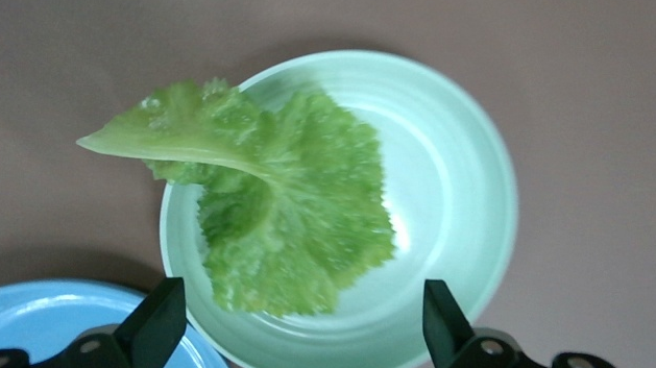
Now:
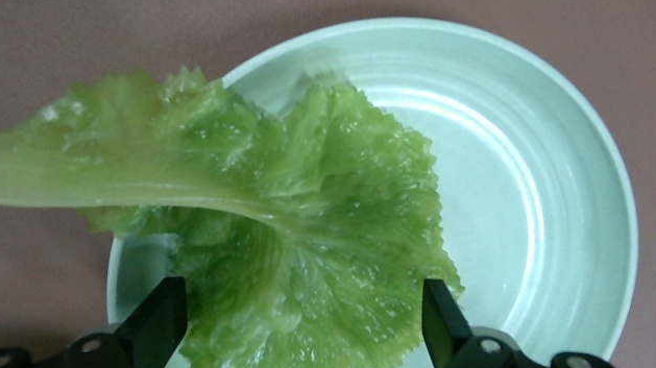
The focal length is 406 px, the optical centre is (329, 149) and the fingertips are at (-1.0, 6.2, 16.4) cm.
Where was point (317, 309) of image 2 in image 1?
[295, 241]
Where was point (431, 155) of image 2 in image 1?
[377, 141]
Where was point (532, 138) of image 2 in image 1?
[447, 132]
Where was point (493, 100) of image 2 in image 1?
[420, 106]
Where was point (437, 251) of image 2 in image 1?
[378, 207]
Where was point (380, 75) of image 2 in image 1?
[344, 85]
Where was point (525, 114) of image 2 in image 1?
[442, 116]
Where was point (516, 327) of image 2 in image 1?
[437, 262]
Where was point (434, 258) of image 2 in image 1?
[376, 211]
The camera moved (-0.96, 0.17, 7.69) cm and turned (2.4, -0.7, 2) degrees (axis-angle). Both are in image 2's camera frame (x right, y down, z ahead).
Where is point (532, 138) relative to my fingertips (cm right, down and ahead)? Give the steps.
Match in image 1: (447, 132)
Lens distortion: small
Without the rotation = (447, 132) rotated by (-2.4, 0.7, -2) degrees = (452, 145)
Parallax in x = 452 − 532 = -80 px
Pixels from centre = 452 − 329 = 123 px
Depth = (focal length × move right − pixels from centre × move ahead) / parallax = (406 × (-0.96) − 123 × 7.69) / (-80) = (-389.76 − 945.87) / (-80) = -1335.63 / (-80) = 16.7 cm
Right of the camera = (x − centre x) × depth / focal length = (532 − 329) × 16.7 / 406 = 8.3 cm
Down from the camera = (y − centre y) × depth / focal length = (138 − 149) × 16.7 / 406 = -0.5 cm
Offset = (right, down, depth) − fingertips = (8.3, -0.5, 16.7) − (-1.0, 6.2, 16.4) = (9.3, -6.7, 0.3) cm
Between the fingers? no
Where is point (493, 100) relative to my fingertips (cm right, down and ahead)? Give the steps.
Match in image 1: (420, 106)
Lens distortion: small
Without the rotation = (420, 106) rotated by (-2.4, 0.7, -2) degrees = (424, 120)
Parallax in x = 424 − 493 = -69 px
Pixels from centre = 424 − 329 = 95 px
Depth = (focal length × move right − pixels from centre × move ahead) / parallax = (406 × (-0.96) − 95 × 7.69) / (-69) = (-389.76 − 730.55) / (-69) = -1120.31 / (-69) = 16.2 cm
Right of the camera = (x − centre x) × depth / focal length = (493 − 329) × 16.2 / 406 = 6.5 cm
Down from the camera = (y − centre y) × depth / focal length = (100 − 149) × 16.2 / 406 = -2.0 cm
Offset = (right, down, depth) − fingertips = (6.5, -2.0, 16.2) − (-1.0, 6.2, 16.4) = (7.5, -8.2, -0.2) cm
Between the fingers? no
